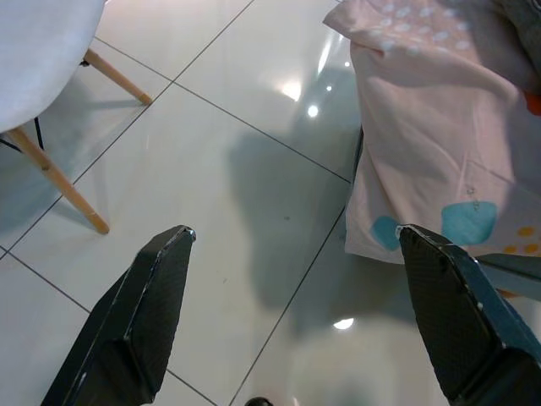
Question: Check: point (298, 323) nearer than 10 inches to camera?
Answer: no

Question: Check: point (110, 198) nearer than 20 inches to camera?
Answer: no

Question: Check: point (268, 246) nearer than 70 inches to camera?
Answer: yes

Question: Check: point (338, 216) nearer than 43 inches to camera?
Answer: yes

Question: Check: point (412, 139) nearer than 7 inches to camera?
Answer: no

